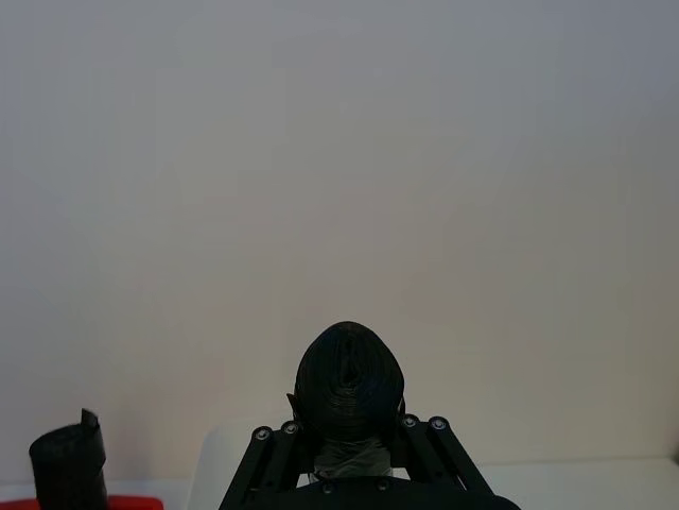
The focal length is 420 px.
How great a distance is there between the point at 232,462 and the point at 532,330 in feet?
1.174

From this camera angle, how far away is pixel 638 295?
0.468m

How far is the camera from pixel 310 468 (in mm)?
139

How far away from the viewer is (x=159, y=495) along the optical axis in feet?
1.595

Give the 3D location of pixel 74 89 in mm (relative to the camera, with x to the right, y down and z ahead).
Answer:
(-231, -146, 365)

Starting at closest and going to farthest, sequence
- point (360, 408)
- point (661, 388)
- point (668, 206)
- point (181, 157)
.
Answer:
point (360, 408) → point (181, 157) → point (668, 206) → point (661, 388)

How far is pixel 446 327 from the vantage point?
0.465 m

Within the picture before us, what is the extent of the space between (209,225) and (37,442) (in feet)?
0.736

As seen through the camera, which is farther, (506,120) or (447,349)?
(447,349)

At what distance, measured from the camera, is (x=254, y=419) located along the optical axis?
0.438 m

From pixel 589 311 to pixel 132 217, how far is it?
0.500m

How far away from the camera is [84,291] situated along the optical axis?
42.3 cm

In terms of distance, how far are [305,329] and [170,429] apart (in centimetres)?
20.2

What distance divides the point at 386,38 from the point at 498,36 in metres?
0.100

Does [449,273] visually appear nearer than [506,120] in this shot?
No

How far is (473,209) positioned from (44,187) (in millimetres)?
416

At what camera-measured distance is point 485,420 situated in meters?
0.512

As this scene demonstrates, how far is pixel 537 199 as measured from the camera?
1.388 feet

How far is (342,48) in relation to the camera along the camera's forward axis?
1.202 feet

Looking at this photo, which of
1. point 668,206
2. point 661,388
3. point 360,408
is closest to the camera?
point 360,408

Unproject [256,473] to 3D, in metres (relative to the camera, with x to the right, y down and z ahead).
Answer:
(-0.023, 0.062, 0.118)

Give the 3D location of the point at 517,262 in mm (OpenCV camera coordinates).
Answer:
(193, 8, 445)

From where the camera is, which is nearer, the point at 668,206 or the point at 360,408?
the point at 360,408
